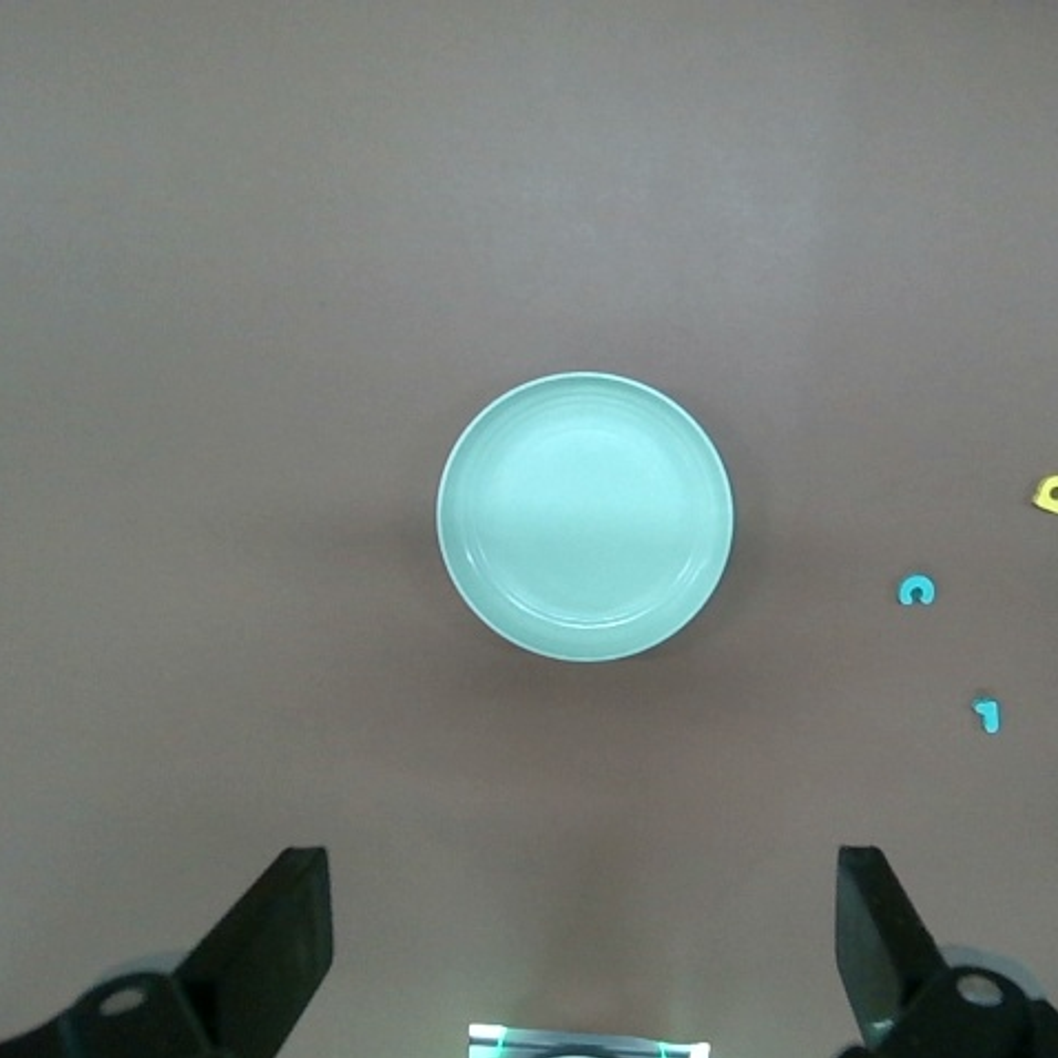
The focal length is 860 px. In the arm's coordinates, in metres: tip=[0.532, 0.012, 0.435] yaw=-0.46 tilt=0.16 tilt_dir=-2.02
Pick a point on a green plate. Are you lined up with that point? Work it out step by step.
Green plate: pixel (585, 516)
Going straight down, the gripper lands at: (622, 472)
Error right in the picture ≈ -0.026 m
Error up in the picture ≈ -0.031 m
Picture right, in the arm's axes = (cos(yaw), sin(yaw)) = (cos(-0.46), sin(-0.46)) = (0.896, -0.444)
Picture up, in the arm's axes = (-sin(yaw), cos(yaw)) = (0.444, 0.896)
Move = error right × picture right + error up × picture up = -0.026 × (0.896, -0.444) + (-0.031) × (0.444, 0.896) = (-0.037, -0.016) m
New position = tip + move = (0.532, 0.012) + (-0.037, -0.016) = (0.495, -0.004) m
Length of the move = √((-0.037)² + (-0.016)²) = 0.040 m
Lined up (within 0.02 m)? 0.040 ≥ 0.02, so no
